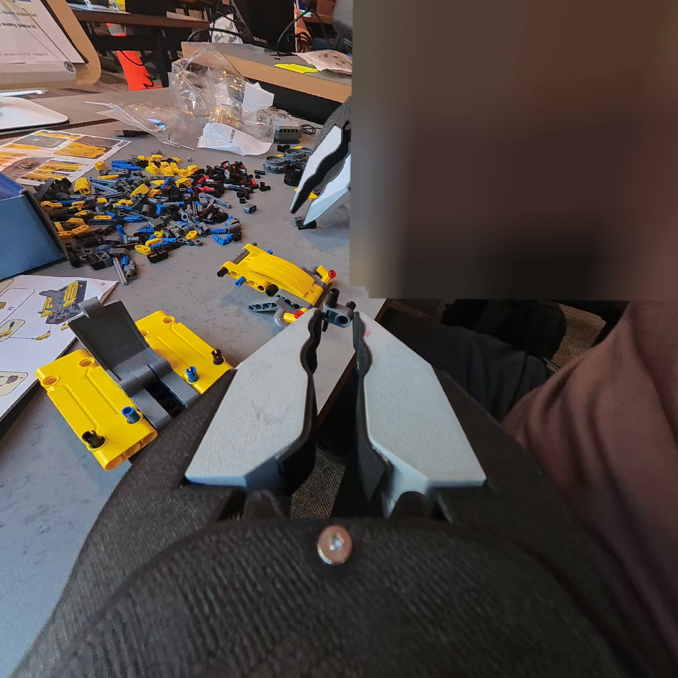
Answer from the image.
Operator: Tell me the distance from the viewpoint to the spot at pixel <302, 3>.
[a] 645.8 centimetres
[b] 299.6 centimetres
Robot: [b]
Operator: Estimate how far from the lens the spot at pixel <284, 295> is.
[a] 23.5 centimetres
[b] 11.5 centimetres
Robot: [a]
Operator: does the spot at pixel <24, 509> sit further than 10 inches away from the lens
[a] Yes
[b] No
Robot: [b]
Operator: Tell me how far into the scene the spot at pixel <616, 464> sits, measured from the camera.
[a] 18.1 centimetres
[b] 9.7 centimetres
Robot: [a]
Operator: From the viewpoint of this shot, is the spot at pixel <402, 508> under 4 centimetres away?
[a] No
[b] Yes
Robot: [a]
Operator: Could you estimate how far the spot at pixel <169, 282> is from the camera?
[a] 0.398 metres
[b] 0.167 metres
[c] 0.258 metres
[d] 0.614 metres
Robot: [c]
